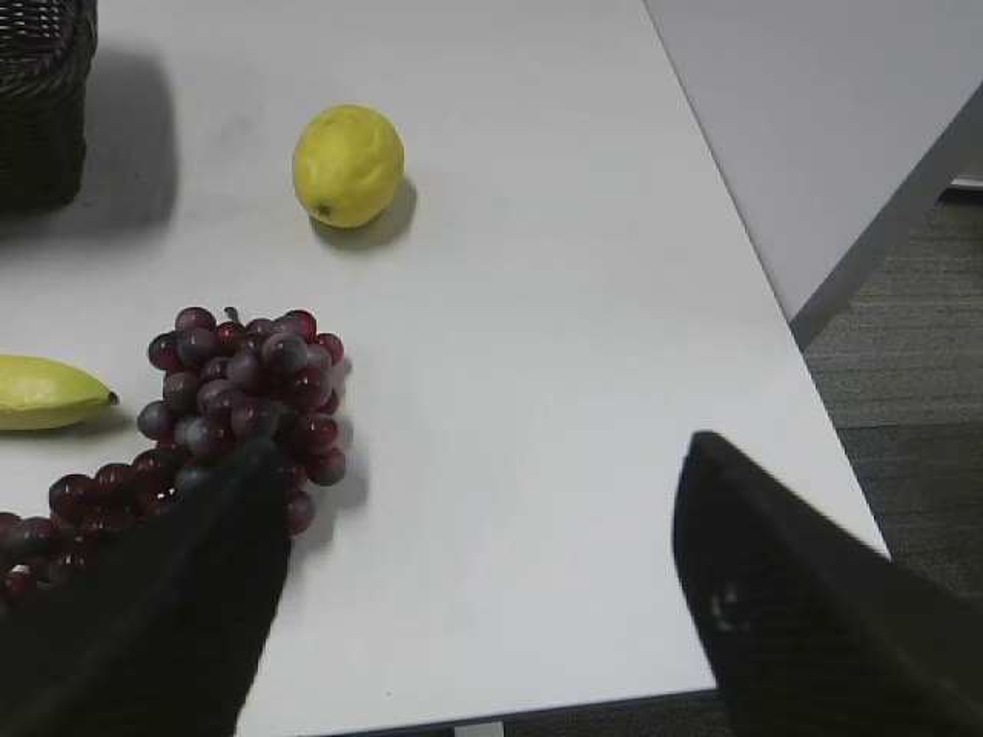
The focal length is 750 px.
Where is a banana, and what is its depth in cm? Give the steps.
Position in the image: (46, 392)
Endpoints: (59, 363), (59, 429)
Apparent size = 429 − 363 = 66 px
Real size ≈ 2.9 cm
Depth = focal length × real size / apparent size = 750 × 2.9 / 66 = 33.0 cm
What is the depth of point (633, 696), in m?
0.31
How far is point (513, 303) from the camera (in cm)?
42.9
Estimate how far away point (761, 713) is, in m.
0.09
